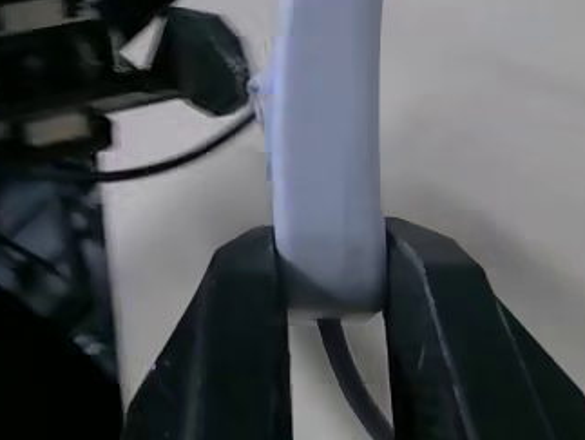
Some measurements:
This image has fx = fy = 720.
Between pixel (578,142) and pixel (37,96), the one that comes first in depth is pixel (37,96).
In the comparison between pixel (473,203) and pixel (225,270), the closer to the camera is pixel (225,270).
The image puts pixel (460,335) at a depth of 0.069 m.
